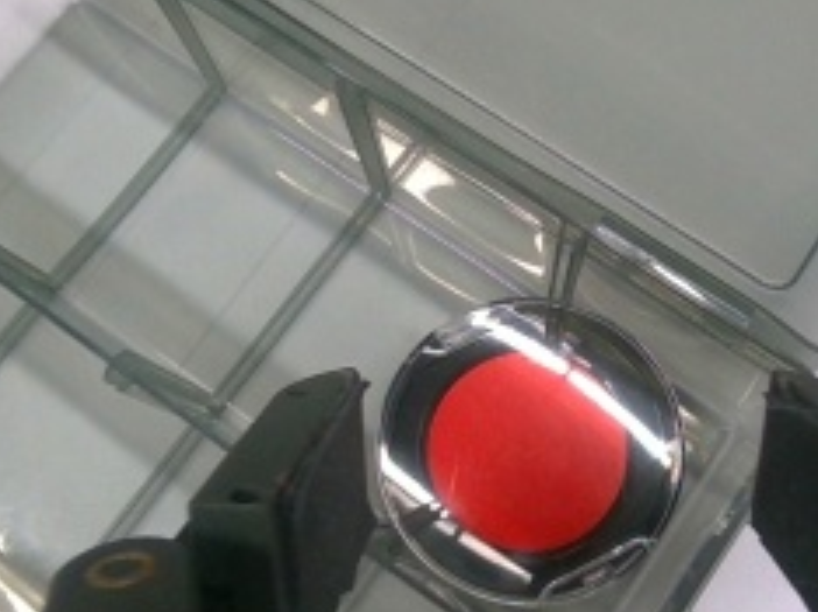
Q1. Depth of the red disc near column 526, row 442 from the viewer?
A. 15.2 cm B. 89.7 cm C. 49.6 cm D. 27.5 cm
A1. A

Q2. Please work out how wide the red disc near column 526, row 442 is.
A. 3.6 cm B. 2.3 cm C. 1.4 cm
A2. A

